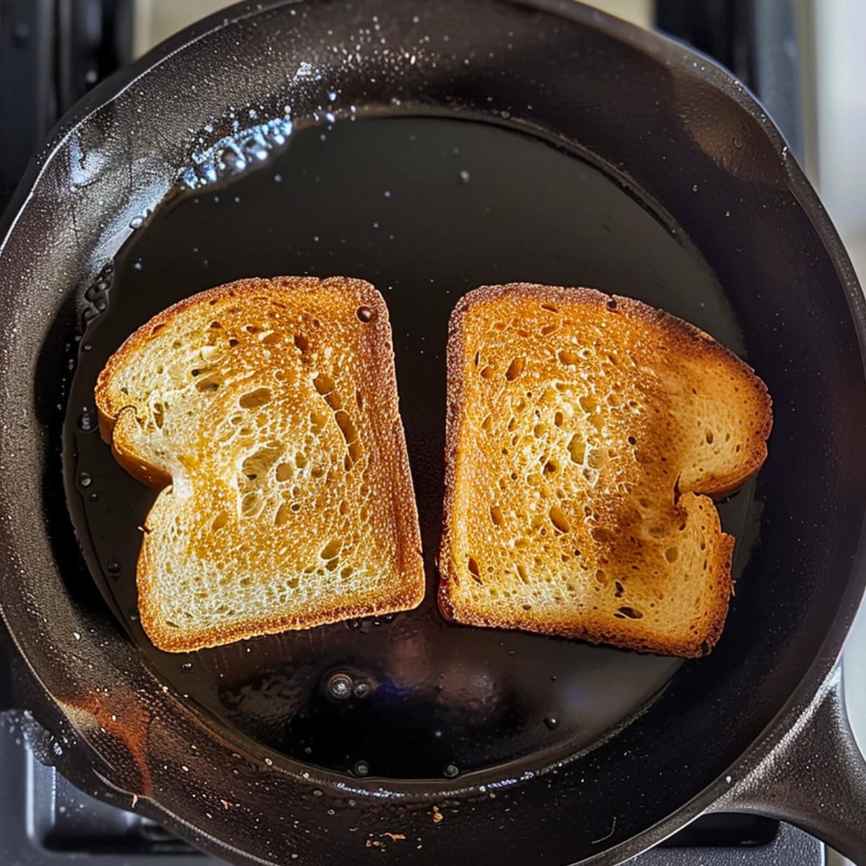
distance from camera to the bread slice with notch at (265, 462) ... 0.461m
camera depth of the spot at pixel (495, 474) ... 0.460m
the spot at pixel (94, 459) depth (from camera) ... 0.469m
